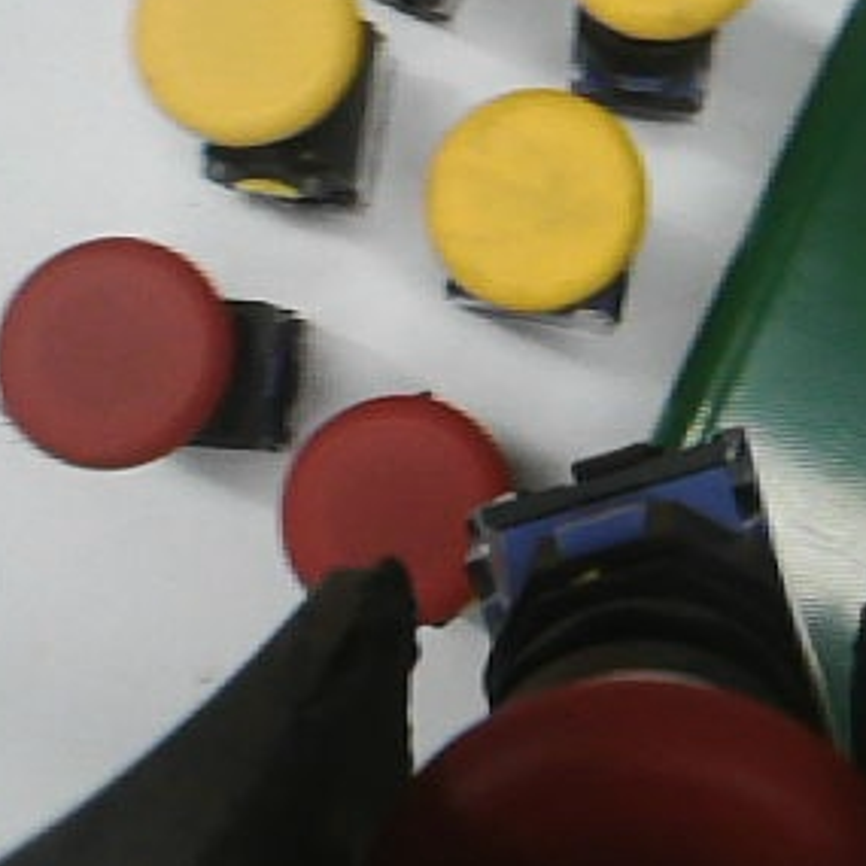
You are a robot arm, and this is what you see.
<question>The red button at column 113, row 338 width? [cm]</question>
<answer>3.7 cm</answer>
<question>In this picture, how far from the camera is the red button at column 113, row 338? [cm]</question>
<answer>I'd estimate 24.5 cm.</answer>
